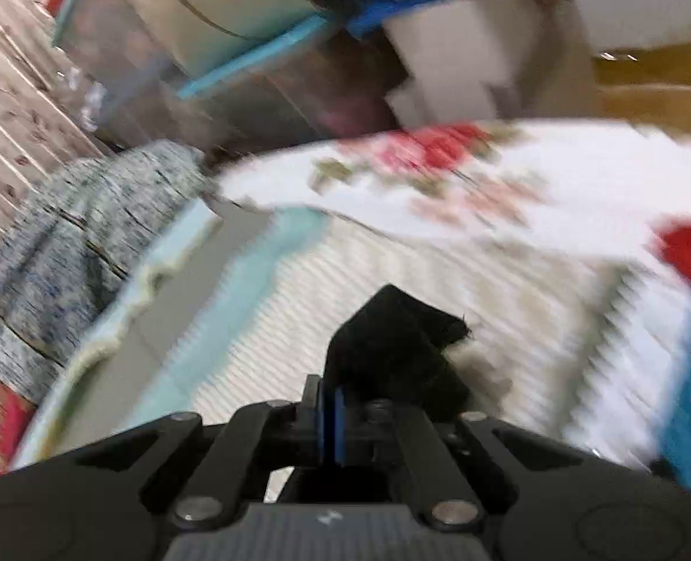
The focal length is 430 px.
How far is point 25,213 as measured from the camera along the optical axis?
68.9cm

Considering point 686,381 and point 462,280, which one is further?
point 462,280

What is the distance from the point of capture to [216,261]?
490 mm

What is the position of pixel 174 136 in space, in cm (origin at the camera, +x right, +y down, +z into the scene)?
(-37.6, -31.9, 86.7)

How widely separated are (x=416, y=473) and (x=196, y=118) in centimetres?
81.8

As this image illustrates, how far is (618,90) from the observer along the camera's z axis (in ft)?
3.313

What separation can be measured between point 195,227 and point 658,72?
1.293m

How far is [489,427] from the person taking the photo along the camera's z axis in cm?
8.3

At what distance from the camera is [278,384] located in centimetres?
30.6

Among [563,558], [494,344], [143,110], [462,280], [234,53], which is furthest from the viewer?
[143,110]

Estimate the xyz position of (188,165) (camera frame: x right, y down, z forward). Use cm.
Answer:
(-25.3, -18.6, 64.9)

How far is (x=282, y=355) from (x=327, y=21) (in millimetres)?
387

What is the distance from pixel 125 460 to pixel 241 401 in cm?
25.7

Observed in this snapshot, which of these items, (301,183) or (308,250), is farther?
(301,183)

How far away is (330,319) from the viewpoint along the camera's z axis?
319mm

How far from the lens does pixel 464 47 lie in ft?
1.258

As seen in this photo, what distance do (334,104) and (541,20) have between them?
0.297 metres

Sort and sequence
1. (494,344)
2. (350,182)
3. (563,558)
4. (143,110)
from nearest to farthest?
(563,558) < (494,344) < (350,182) < (143,110)

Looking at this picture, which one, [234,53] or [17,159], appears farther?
[17,159]

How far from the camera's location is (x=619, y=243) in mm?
222

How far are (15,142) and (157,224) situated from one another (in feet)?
2.721

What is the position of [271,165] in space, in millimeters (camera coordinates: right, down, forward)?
(-102, -160, 580)

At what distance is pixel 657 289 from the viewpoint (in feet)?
0.619
